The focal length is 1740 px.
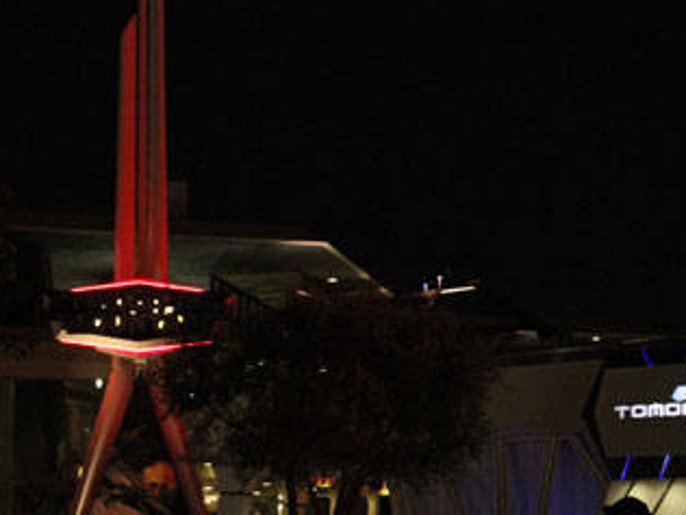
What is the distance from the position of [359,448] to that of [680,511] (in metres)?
9.53

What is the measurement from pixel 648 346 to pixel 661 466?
2846 mm

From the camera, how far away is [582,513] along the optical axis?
4239 centimetres

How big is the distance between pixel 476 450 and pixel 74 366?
19.6 m

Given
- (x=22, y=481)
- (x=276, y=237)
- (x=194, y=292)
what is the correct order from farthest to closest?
1. (x=22, y=481)
2. (x=276, y=237)
3. (x=194, y=292)

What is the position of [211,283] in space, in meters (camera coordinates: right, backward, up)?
(-4.18, -55.57, -0.83)

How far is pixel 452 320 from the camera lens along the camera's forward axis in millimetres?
37523

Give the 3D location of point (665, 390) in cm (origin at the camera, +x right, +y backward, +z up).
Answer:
(752, -4036, -309)

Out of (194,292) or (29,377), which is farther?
(29,377)

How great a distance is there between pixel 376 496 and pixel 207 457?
6675 millimetres

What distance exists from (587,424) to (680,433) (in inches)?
108

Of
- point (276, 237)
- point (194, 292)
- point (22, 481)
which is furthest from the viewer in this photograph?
point (22, 481)

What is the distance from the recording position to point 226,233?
49546mm

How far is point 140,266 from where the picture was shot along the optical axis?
127 ft

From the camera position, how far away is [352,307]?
119 ft

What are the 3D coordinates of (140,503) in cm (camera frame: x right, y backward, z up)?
(-486, -4155, -587)

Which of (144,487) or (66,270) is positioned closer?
(144,487)

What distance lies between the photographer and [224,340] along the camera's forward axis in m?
37.7

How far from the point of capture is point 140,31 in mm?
40479

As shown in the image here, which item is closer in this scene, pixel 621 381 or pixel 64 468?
pixel 621 381

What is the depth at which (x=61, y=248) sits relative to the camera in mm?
51121

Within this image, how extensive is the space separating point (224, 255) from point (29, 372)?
7.48 m

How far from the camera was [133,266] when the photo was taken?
39.0 m
